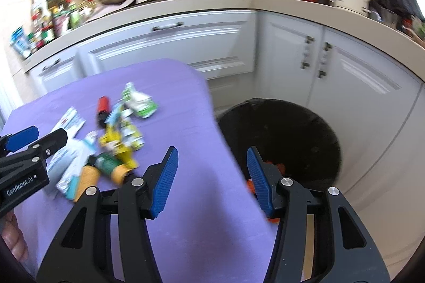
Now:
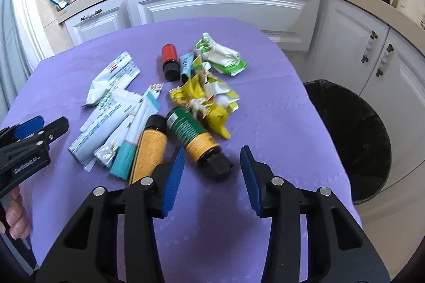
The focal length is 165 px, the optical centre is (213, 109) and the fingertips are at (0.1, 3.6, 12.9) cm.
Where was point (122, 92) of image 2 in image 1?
[71, 140]
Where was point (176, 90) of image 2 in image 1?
[102, 136]
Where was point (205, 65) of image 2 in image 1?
[124, 112]
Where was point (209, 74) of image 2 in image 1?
[125, 120]
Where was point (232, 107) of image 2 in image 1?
[135, 144]
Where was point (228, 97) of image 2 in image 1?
[134, 137]
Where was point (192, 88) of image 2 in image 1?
[111, 133]
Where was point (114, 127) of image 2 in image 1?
[67, 166]
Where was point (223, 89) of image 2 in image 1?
[131, 131]
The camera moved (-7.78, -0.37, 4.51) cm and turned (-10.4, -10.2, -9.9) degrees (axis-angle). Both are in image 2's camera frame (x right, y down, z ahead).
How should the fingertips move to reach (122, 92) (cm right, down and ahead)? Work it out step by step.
Same point in image 1: (71, 140)
Lens distortion: too large to triangulate
Depth: about 17.2 cm
Right of the camera: about -10.6 cm
Down from the camera: about -2.0 cm
Offset = (right, down, depth) - fingertips = (-10.6, -2.0, 17.2) - (0.1, 3.6, 12.9) = (-10.7, -5.6, 4.3) cm
Between the fingers? no
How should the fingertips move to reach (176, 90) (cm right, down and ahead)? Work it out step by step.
Same point in image 1: (102, 136)
Lens distortion: too large to triangulate
Depth: about 17.4 cm
Right of the camera = (x - centre x) * depth / focal length = (176 - 213) * 17.4 / 165 = -3.9 cm
Down from the camera = (y - centre y) * depth / focal length = (90 - 109) * 17.4 / 165 = -2.0 cm
Offset = (right, down, depth) - fingertips = (-3.9, -2.0, 17.4) - (0.1, 3.6, 12.9) = (-4.0, -5.6, 4.5) cm
Between the fingers? no
